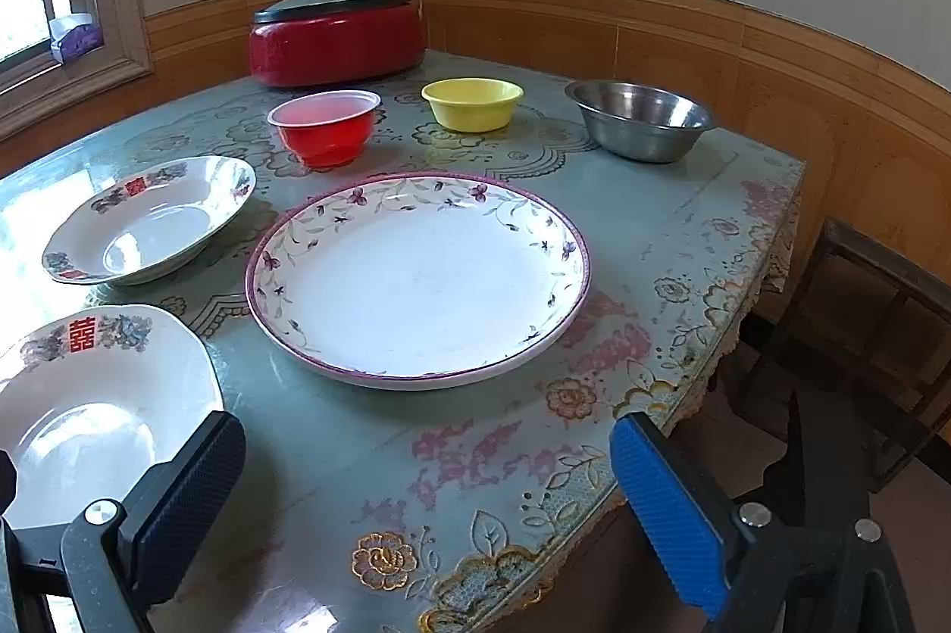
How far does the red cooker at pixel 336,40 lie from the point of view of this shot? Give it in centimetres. Roughly 67.2 centimetres.
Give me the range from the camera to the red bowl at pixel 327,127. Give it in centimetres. Maybe 41.0 centimetres.
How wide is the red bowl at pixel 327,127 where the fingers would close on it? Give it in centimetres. roughly 9.4 centimetres
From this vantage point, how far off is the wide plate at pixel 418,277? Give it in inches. I'd say 11.6 inches.
